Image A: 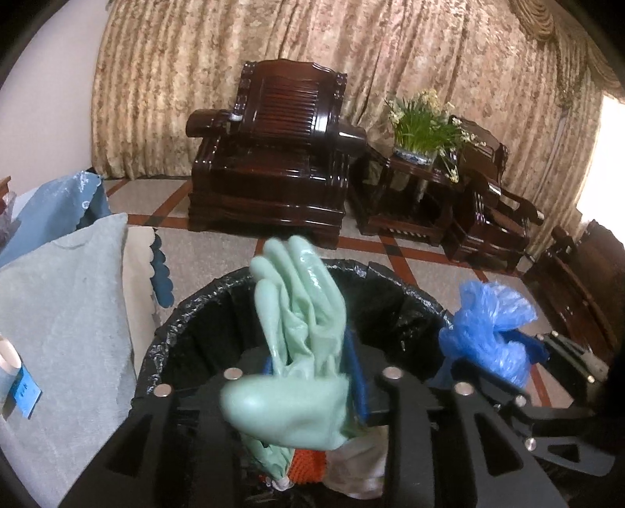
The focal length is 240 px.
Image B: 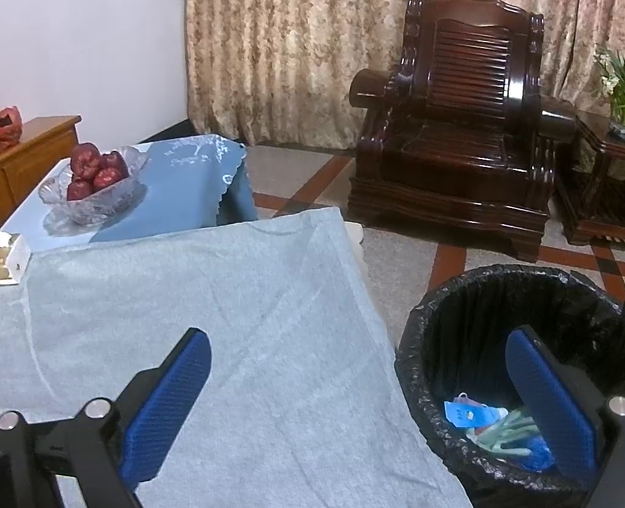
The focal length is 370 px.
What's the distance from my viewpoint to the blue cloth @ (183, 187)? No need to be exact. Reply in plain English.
79 centimeters from the camera.
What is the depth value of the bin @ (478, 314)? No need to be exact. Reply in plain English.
Maybe 48 centimeters.
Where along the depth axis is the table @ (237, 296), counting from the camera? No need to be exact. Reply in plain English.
It's 50 centimeters away.
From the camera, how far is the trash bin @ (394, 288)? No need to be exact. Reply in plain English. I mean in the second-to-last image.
28 centimeters, roughly.
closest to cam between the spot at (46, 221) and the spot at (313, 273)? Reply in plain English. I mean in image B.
the spot at (313, 273)
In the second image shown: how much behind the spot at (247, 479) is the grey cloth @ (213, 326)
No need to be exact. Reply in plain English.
The gap is 16 centimeters.
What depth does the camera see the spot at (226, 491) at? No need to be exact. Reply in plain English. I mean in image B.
It's about 28 centimeters away.
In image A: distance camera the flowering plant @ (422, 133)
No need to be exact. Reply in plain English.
It's 109 centimeters away.
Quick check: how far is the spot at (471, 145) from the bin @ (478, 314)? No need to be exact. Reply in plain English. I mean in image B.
roughly 108 centimeters
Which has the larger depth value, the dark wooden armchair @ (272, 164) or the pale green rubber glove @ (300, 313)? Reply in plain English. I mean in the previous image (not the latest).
The dark wooden armchair is deeper.
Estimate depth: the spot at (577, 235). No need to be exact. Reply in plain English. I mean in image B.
The depth is 130 centimeters.
